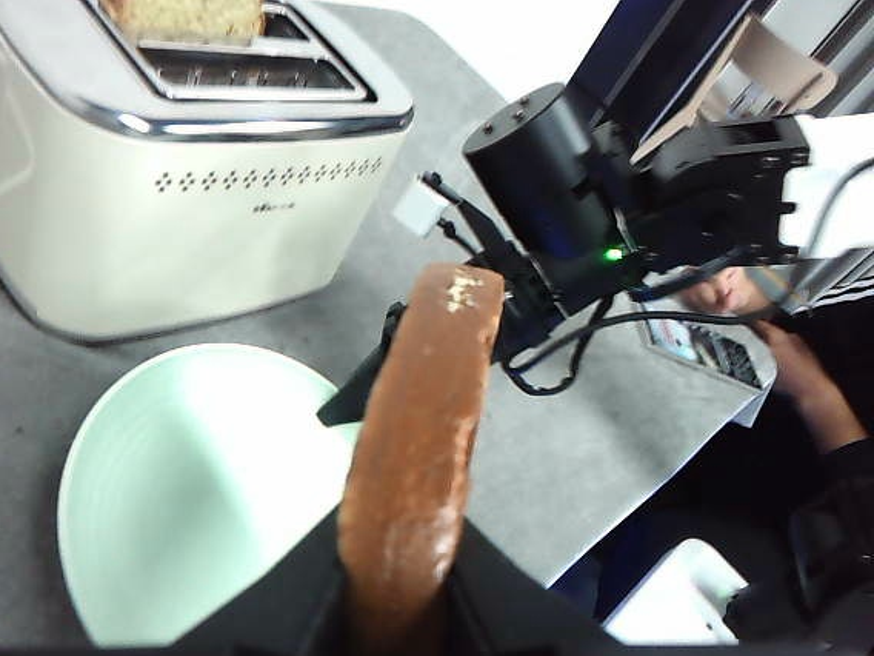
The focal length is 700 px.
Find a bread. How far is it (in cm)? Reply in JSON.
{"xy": [400, 522], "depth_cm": 9.0}
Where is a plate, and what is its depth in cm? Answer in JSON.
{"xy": [202, 468], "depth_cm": 40.6}
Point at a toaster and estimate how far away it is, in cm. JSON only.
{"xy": [163, 187], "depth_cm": 36.8}
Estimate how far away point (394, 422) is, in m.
0.10
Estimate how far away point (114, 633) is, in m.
0.32
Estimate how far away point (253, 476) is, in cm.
41.5
